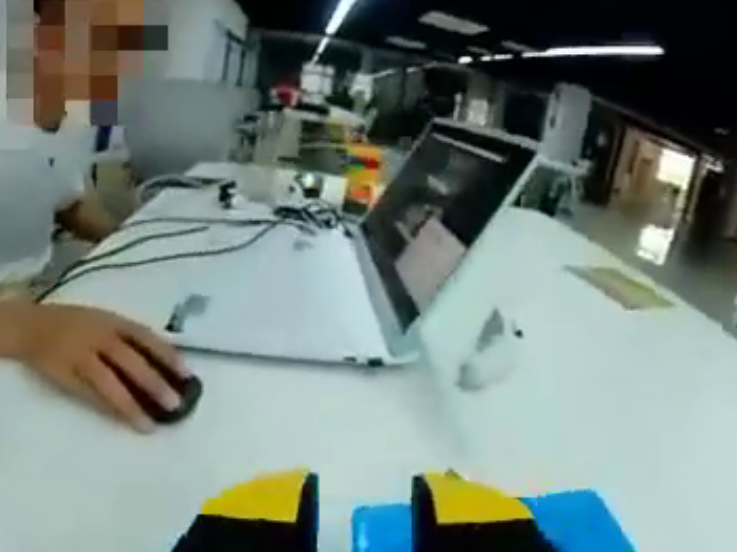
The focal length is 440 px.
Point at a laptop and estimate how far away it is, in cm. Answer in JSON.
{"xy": [341, 294], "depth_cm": 55.0}
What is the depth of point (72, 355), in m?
0.29
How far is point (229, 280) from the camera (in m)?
0.53
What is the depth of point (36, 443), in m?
0.24
